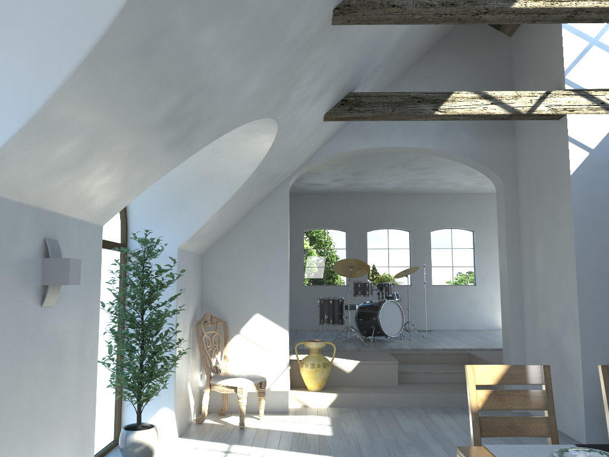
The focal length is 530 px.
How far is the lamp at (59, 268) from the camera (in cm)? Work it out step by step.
Endpoints: (55, 239), (53, 306)
Physical span ≈ 32.2 cm
Apparent span = √((55 − 53)² + (306 − 239)²) = 67 px
Distance from the camera = focal length × physical span / apparent span = 530 × 32.2 / 67 = 254.7 cm
